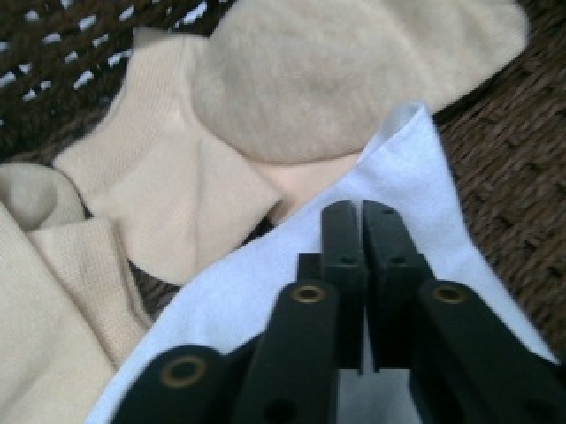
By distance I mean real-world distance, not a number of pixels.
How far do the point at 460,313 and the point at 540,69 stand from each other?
0.433 ft

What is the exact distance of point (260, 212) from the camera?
0.122 meters

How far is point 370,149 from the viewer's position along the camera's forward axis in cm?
12.0

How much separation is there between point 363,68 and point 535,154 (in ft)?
0.233

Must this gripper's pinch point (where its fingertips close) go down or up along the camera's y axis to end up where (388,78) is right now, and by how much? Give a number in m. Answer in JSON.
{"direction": "up", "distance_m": 0.052}

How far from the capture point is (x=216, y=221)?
12.5cm

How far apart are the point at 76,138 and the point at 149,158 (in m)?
0.033

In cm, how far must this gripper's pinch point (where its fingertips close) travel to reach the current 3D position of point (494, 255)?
5.4

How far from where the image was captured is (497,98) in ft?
0.459

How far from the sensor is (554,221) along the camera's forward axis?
125 millimetres

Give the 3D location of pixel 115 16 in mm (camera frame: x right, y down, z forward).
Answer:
(-56, -66, 134)

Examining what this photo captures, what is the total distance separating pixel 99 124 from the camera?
14.1 centimetres

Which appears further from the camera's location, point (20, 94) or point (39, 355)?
point (20, 94)

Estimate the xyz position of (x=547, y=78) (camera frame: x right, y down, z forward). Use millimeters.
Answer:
(103, -52, 140)

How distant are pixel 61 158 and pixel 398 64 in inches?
4.67

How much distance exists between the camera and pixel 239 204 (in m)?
0.124

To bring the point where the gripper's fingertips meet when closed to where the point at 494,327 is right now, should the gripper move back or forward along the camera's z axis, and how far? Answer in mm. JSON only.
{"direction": "back", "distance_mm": 57}

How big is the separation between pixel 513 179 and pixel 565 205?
20mm

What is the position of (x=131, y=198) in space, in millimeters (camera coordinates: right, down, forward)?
(-50, -4, 134)

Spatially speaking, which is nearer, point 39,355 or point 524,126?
point 39,355

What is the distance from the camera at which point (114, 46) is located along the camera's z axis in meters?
0.143

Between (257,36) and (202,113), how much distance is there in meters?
0.032

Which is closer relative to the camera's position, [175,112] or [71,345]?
[71,345]

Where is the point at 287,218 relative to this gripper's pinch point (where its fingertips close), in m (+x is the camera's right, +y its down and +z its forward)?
(-0.018, -0.006, 0.004)

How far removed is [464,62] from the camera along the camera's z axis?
0.125 metres
